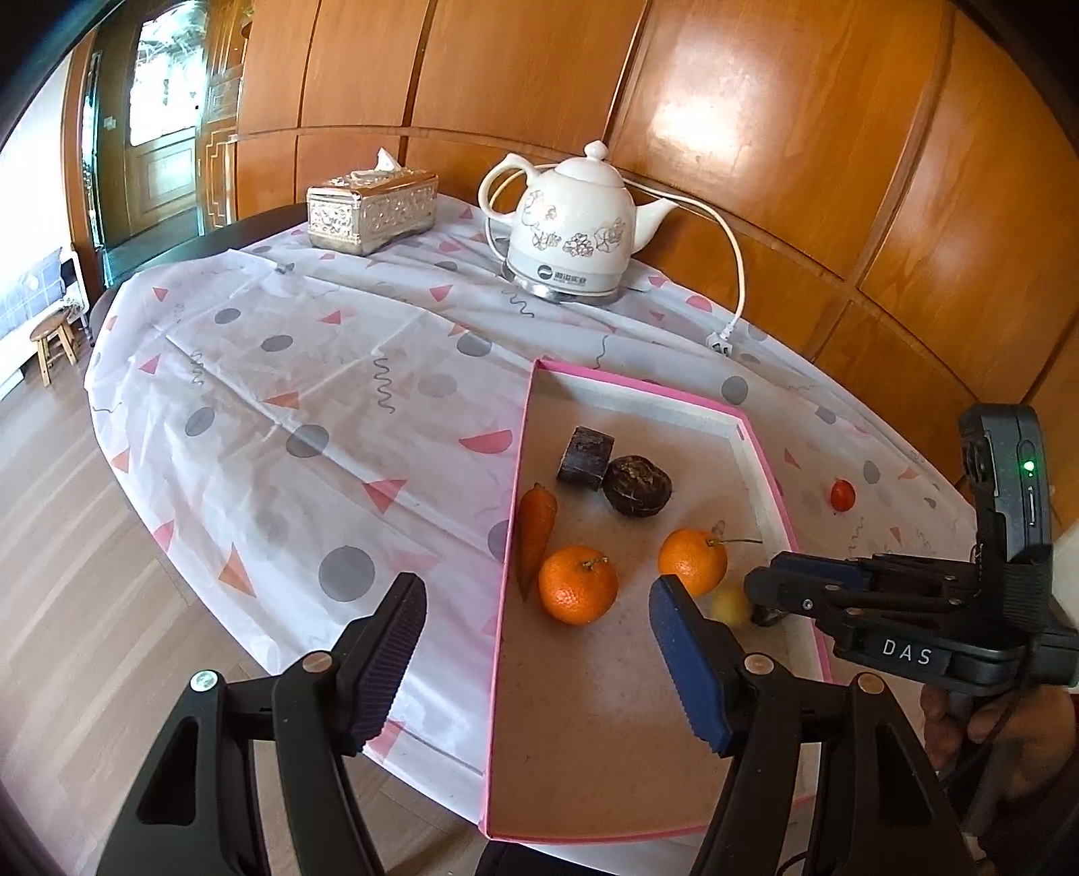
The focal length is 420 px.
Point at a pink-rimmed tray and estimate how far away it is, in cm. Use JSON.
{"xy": [593, 755], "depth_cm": 15.9}
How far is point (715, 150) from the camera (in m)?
0.386
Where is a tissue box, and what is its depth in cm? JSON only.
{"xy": [365, 208], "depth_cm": 42.0}
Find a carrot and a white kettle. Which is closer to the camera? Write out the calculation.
Carrot: pixel (537, 509), depth ≈ 22.4 cm
White kettle: pixel (578, 226), depth ≈ 39.5 cm
Depths: 22.4 < 39.5
Closer to the camera: carrot
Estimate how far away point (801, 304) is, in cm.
45.7
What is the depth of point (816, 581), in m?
0.150
